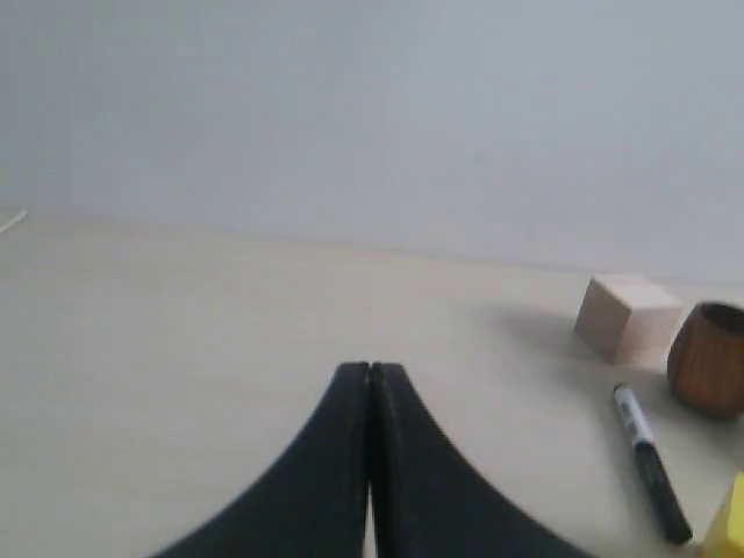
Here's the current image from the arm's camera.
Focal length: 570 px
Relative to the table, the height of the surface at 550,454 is 0.0 in.
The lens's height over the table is 11.6 in.
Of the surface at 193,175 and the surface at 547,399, the surface at 547,399 is lower.
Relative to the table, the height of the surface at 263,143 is 4.6 in.
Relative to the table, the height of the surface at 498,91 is 8.0 in.
